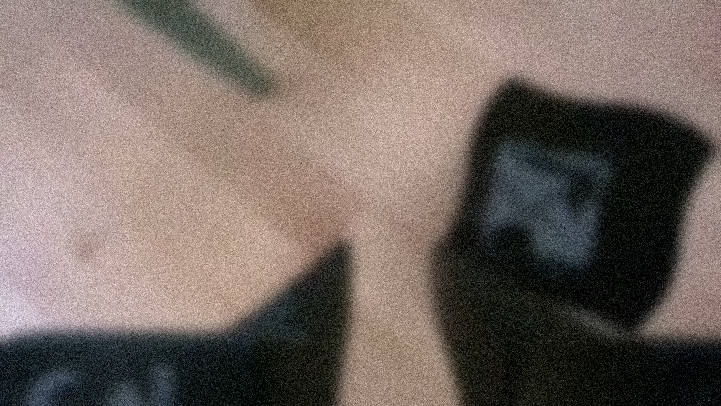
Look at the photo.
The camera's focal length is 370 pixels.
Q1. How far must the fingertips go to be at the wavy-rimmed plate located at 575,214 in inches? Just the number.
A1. 4.2

